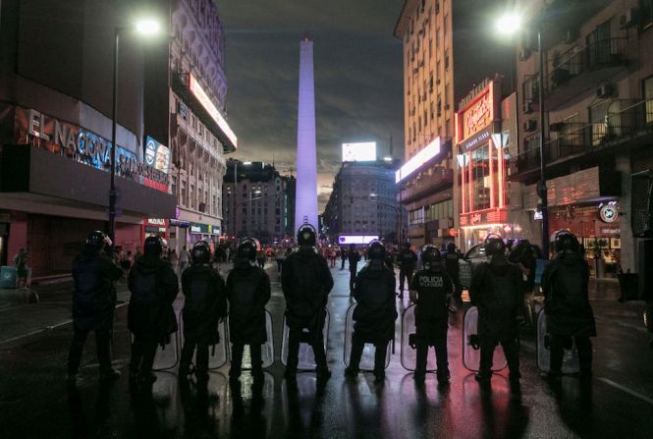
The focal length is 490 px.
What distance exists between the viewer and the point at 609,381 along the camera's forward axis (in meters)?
6.07

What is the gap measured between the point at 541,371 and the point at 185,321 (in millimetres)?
4654

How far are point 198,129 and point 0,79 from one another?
35628 mm

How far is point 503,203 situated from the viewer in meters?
31.9

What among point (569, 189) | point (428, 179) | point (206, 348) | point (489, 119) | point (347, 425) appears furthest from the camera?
point (428, 179)

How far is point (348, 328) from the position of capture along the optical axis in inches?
281

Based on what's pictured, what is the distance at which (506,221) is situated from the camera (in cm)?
3092

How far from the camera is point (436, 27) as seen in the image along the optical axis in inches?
1930

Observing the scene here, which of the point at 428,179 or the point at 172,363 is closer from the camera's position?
the point at 172,363

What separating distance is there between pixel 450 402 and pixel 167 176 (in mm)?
31921

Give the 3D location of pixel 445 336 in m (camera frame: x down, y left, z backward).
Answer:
(1.44, -1.46, -6.04)

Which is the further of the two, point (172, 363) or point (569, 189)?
point (569, 189)

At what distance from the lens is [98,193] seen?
21641mm

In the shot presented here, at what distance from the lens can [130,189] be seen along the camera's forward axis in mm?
24688

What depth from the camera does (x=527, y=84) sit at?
26.6 metres

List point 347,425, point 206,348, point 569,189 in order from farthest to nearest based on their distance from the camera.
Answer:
point 569,189 > point 206,348 > point 347,425

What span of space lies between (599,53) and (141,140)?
25702 mm

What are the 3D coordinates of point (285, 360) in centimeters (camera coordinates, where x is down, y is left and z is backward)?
(197, 57, -684)

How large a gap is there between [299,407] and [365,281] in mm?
1782

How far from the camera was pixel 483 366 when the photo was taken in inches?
235

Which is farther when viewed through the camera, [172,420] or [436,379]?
[436,379]

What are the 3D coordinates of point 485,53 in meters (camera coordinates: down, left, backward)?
(-15.22, -14.59, -45.03)

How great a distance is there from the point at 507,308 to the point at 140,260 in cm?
450
